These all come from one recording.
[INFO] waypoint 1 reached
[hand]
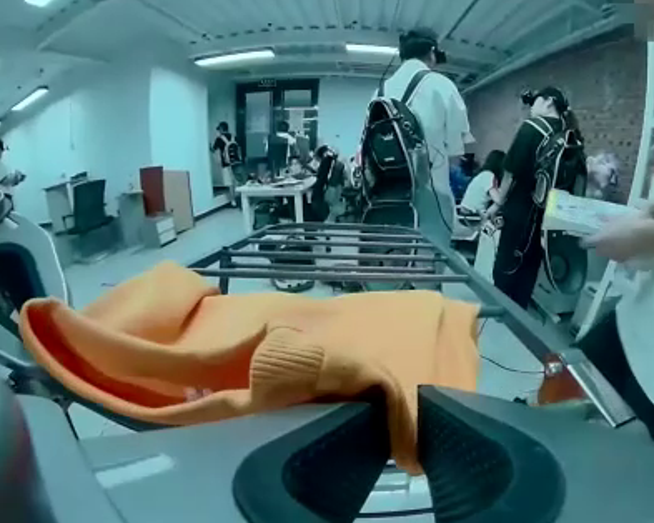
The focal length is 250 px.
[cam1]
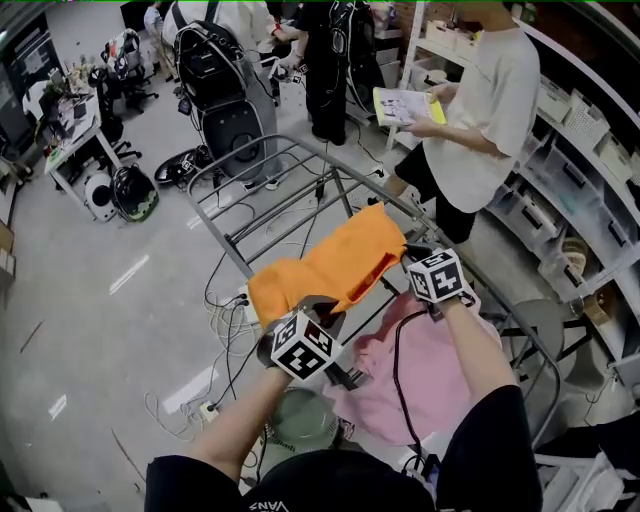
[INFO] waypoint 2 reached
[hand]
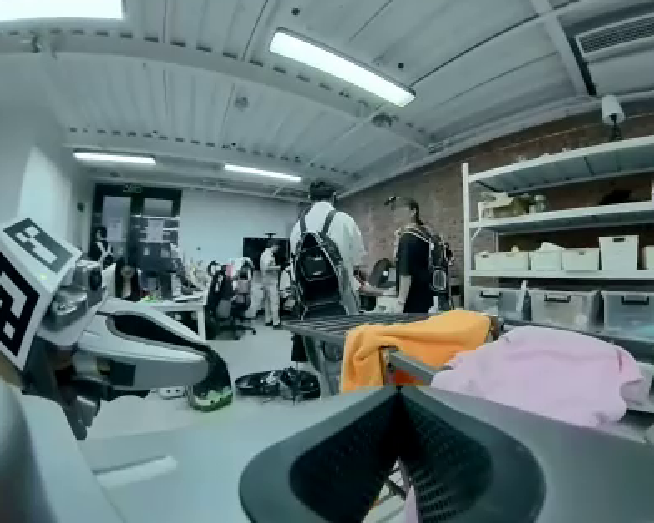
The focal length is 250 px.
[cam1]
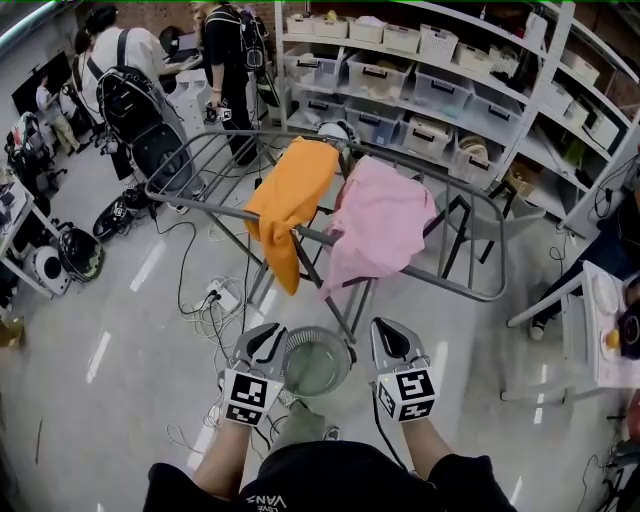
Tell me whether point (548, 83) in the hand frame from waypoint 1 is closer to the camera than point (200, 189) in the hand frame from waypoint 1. yes
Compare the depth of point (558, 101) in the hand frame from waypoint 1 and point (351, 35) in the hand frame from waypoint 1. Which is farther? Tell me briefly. My answer is point (351, 35) in the hand frame from waypoint 1.
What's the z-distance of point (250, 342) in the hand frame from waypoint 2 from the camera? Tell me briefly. Maybe 3.56 m.
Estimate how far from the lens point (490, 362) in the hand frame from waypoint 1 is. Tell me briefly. Looks like 1.13 m.
